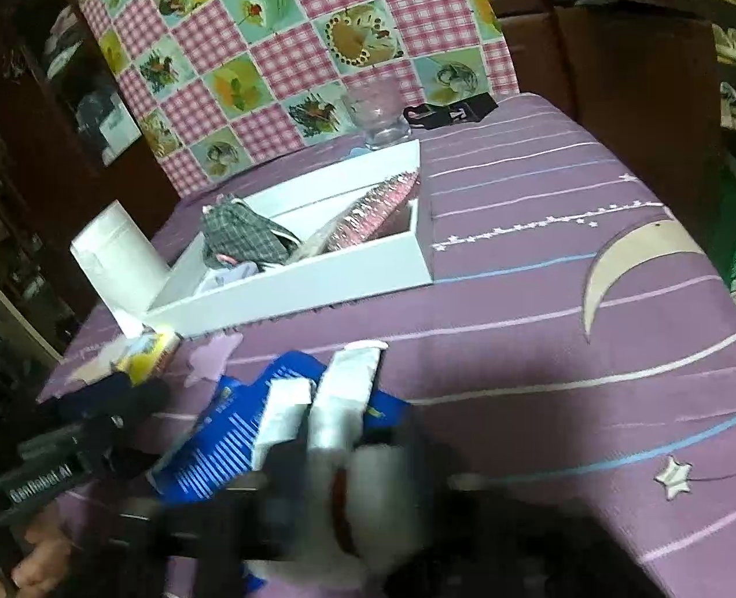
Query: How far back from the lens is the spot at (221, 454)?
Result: roughly 16.9 cm
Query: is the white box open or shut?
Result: The white box is open at the top.
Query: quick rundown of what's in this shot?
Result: A gripper is over a blue item on a bed-like surface with purple moon-and-star fabric, near an open white box holding a grey plaid cloth and a sparkly pink item, with a white roll and a clear glass nearby.
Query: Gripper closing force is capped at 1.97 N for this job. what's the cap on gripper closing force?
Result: The closing force is capped at 1.97 N.
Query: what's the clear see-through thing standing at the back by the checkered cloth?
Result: a clear glass or cup
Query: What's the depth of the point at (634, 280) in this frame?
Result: roughly 16.6 cm
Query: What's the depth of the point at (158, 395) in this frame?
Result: roughly 16.2 cm
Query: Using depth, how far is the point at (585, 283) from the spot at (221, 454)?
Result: roughly 22.8 cm
